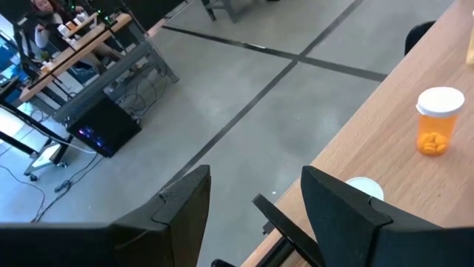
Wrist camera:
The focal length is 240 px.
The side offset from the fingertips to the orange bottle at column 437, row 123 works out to 14cm right.
